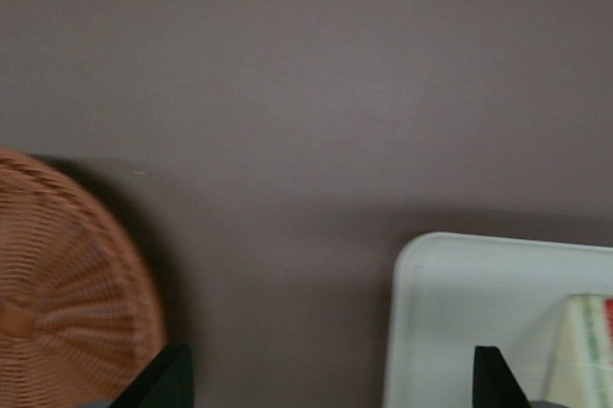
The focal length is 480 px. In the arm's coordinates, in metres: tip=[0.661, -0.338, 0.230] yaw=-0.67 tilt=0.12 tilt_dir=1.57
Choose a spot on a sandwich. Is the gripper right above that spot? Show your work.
Sandwich: at (608, 366)
Where the gripper would land: (376, 242)
Gap right in the picture ≈ 0.168 m
Gap up in the picture ≈ -0.083 m
Picture right, in the arm's axes = (cos(yaw), sin(yaw)) = (cos(-0.67), sin(-0.67)) = (0.784, -0.621)
Picture up, in the arm's axes = (-sin(yaw), cos(yaw)) = (0.621, 0.784)
Move = gap right · picture right + gap up · picture up = 0.168 · (0.784, -0.621) + (-0.083) · (0.621, 0.784) = (0.080, -0.169) m
Goal = tip + move = (0.661, -0.338) + (0.080, -0.169) = (0.741, -0.507) m
Length of the move = √(0.080² + (-0.169)²) = 0.187 m
Lined up (within 0.02 m)? 0.187 ≥ 0.02, so no
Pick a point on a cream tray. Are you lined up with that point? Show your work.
Cream tray: at (468, 303)
Where the gripper would land: (376, 242)
Gap right in the picture ≈ 0.074 m
Gap up in the picture ≈ -0.051 m
Picture right, in the arm's axes = (cos(yaw), sin(yaw)) = (cos(-0.67), sin(-0.67)) = (0.784, -0.621)
Picture up, in the arm's axes = (-sin(yaw), cos(yaw)) = (0.621, 0.784)
Move = gap right · picture right + gap up · picture up = 0.074 · (0.784, -0.621) + (-0.051) · (0.621, 0.784) = (0.026, -0.086) m
Goal = tip + move = (0.661, -0.338) + (0.026, -0.086) = (0.687, -0.424) m
Length of the move = √(0.026² + (-0.086)²) = 0.090 m
Lined up (within 0.02 m)? 0.090 ≥ 0.02, so no
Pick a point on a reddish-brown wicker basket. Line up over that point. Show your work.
Reddish-brown wicker basket: at (42, 296)
Where the gripper would land: (376, 242)
Gap right in the picture ≈ -0.278 m
Gap up in the picture ≈ -0.043 m
Picture right, in the arm's axes = (cos(yaw), sin(yaw)) = (cos(-0.67), sin(-0.67)) = (0.784, -0.621)
Picture up, in the arm's axes = (-sin(yaw), cos(yaw)) = (0.621, 0.784)
Move = gap right · picture right + gap up · picture up = -0.278 · (0.784, -0.621) + (-0.043) · (0.621, 0.784) = (-0.245, 0.139) m
Goal = tip + move = (0.661, -0.338) + (-0.245, 0.139) = (0.416, -0.199) m
Length of the move = √((-0.245)² + 0.139²) = 0.282 m
Already lined up (within 0.02 m)? 0.282 ≥ 0.02, so no
